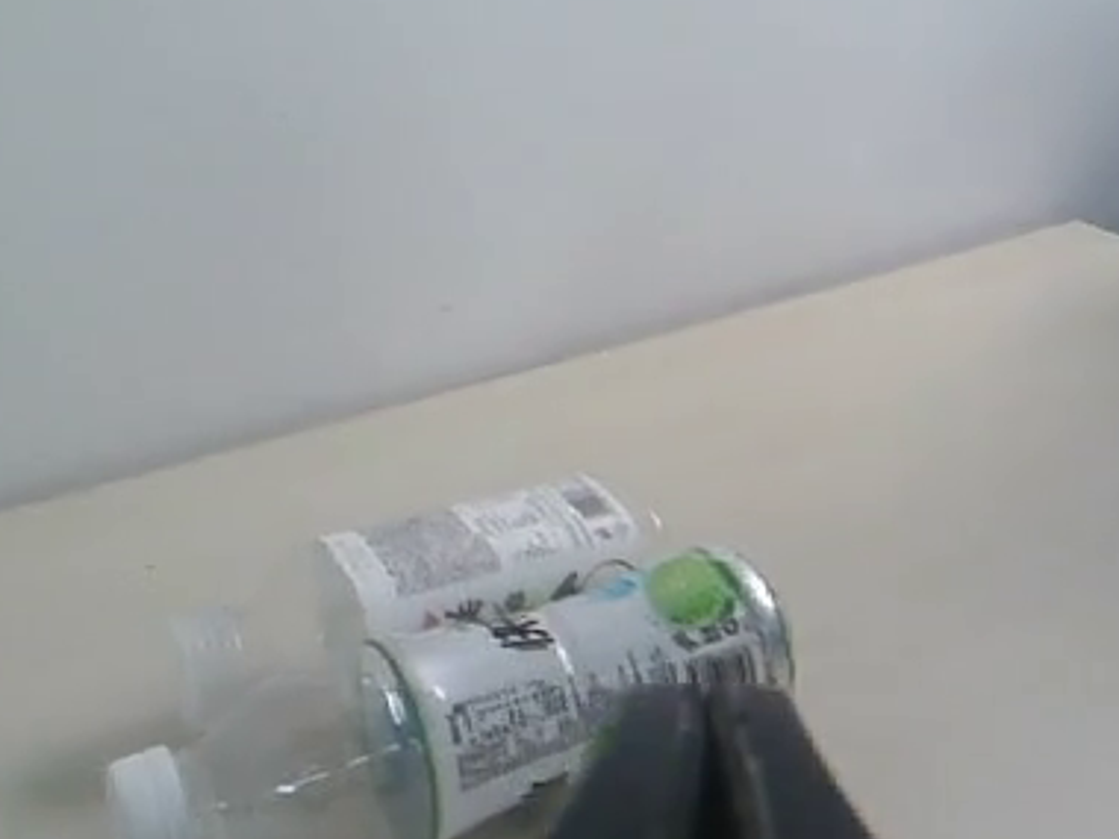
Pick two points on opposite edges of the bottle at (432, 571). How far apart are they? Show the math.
Real span: about 16.9 cm
Endpoints: (183, 677), (614, 494)
Span in the image = sqrt((614 - 183)^2 + (677 - 494)^2) = 468 px
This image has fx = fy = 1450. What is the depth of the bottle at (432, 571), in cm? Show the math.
Distance = focal length * real span / span in the image = 1450 * 16.9 / 468 = 52.4 cm
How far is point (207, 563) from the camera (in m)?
0.618
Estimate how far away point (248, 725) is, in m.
0.511
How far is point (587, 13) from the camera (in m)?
0.743
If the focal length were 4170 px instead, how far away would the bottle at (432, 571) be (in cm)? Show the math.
Distance = focal length * real span / span in the image = 4170 * 16.9 / 468 = 150.6 cm
